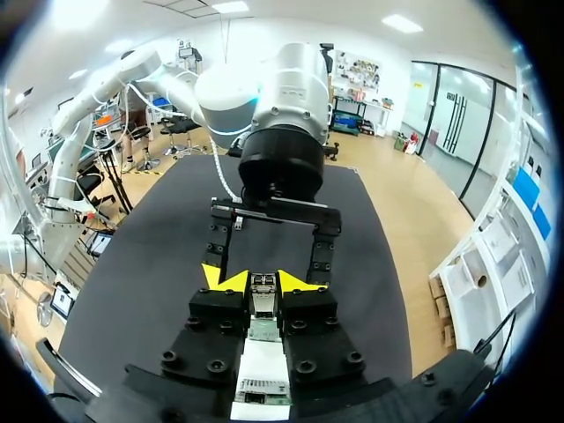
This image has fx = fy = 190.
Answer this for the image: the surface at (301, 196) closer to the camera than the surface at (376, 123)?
yes
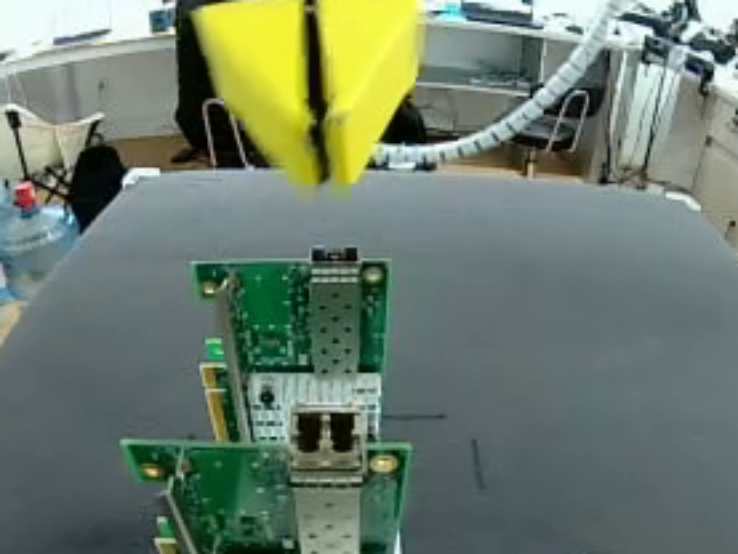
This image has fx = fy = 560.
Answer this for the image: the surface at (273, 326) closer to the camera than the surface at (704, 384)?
yes
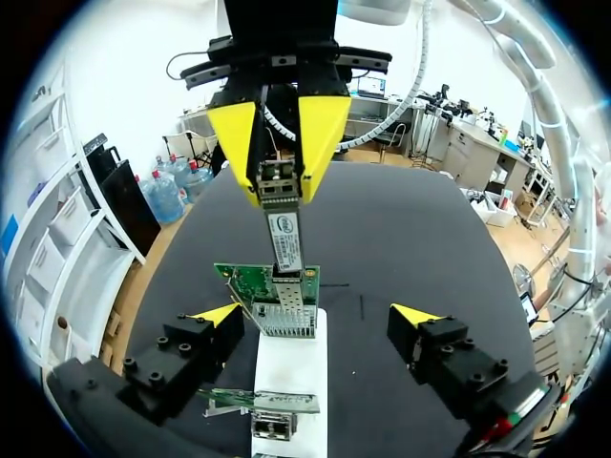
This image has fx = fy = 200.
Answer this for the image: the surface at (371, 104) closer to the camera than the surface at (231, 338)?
no
